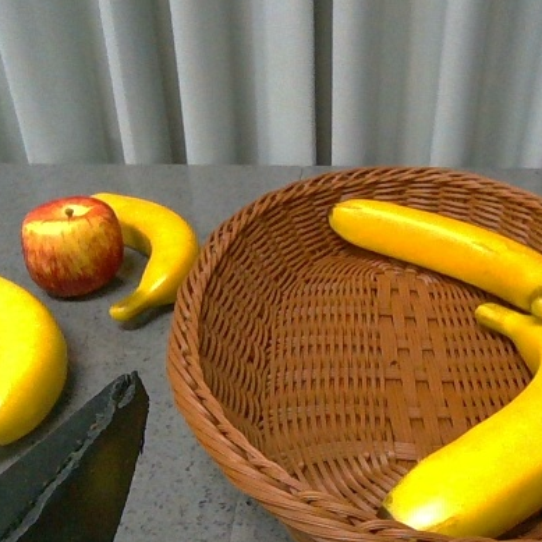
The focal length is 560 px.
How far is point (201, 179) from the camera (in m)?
0.611
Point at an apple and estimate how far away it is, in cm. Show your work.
Position in the image: (71, 236)
Endpoints: (66, 198), (80, 296)
Apparent size = sqrt((80 - 66)^2 + (296 - 198)^2) = 99 px
Physical size: about 7.1 cm
Depth = focal length * physical size / apparent size = 560 * 7.1 / 99 = 40.2 cm
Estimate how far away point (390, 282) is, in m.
0.396
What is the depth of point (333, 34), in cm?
58.1
